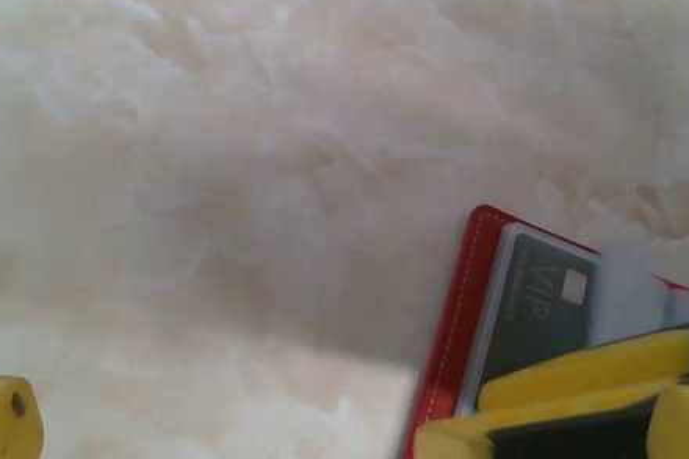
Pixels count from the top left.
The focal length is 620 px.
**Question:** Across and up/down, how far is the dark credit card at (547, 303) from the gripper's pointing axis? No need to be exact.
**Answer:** 3 in to the right, then 2 in down

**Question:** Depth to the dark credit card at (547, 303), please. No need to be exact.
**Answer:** 8 in

